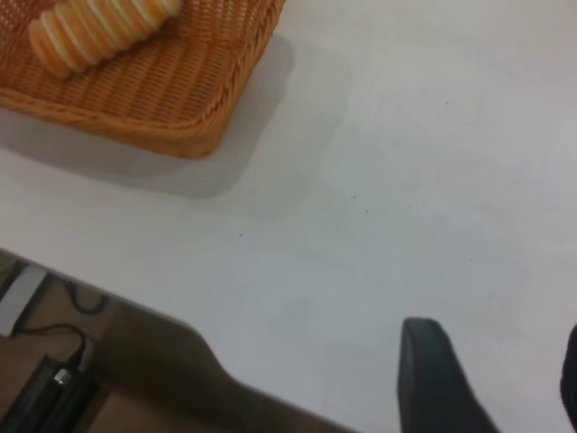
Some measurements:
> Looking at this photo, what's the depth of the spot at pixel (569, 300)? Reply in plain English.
It's about 16.6 inches away.
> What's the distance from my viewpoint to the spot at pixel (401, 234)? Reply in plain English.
Roughly 17.7 inches.
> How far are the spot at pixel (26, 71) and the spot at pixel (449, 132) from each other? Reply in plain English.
They're about 15.4 inches apart.
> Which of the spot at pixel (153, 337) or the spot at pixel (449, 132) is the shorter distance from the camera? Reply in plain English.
The spot at pixel (449, 132) is nearer.
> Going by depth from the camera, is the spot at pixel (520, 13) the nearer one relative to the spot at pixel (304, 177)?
no
